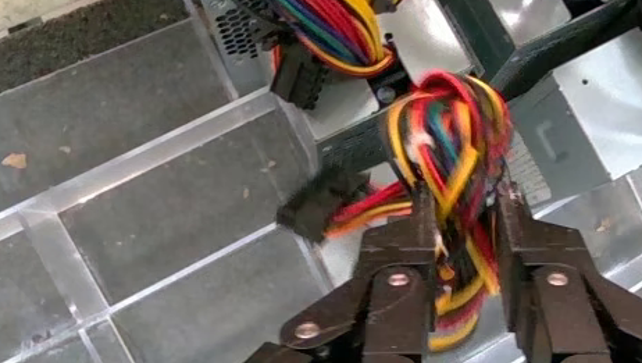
depth reading for the point at x=34, y=103: 39.9cm.
real distance the point at x=34, y=103 to the point at x=4, y=234: 8.0cm.
distance the point at x=553, y=284 to the point at x=366, y=11: 14.1cm.
closer to viewer the point at x=307, y=24 vs the point at x=195, y=306: The point at x=307, y=24.
camera range to the point at x=366, y=11: 22.2cm.
the point at x=553, y=284 range from camera: 11.1cm.
